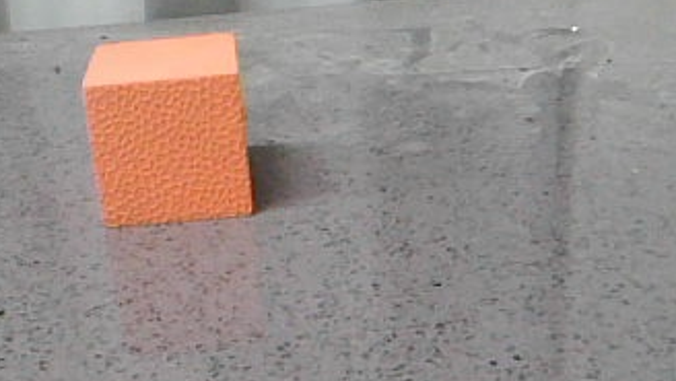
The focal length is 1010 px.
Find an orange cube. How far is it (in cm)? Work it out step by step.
Position in the image: (170, 130)
Opposite edges: (89, 138), (245, 122)
Size in pixels = √((245 - 89)² + (138 - 122)²) = 157 px
Actual size ≈ 6.0 cm
Depth = focal length × actual size / size in pixels = 1010 × 6.0 / 157 = 38.6 cm
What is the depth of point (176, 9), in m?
0.721
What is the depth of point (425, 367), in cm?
29.6
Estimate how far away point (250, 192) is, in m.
0.399
